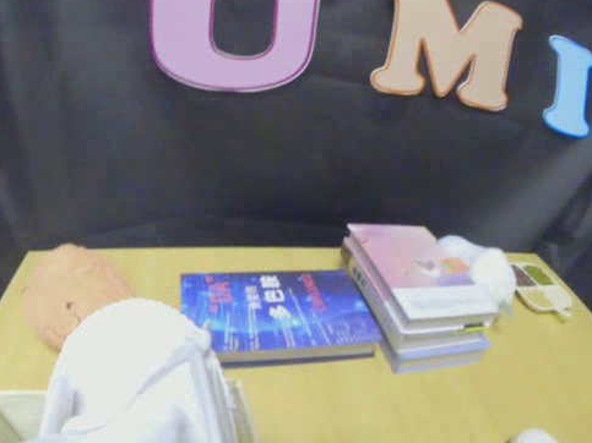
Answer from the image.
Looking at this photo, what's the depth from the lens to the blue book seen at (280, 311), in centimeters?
52.0 cm
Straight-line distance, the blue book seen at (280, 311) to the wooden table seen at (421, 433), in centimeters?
25.9 cm
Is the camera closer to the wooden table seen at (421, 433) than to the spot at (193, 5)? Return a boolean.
True
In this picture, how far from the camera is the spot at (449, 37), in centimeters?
69.4 cm
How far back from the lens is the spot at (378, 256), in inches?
23.6 in
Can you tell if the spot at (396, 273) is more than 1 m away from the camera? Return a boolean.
False
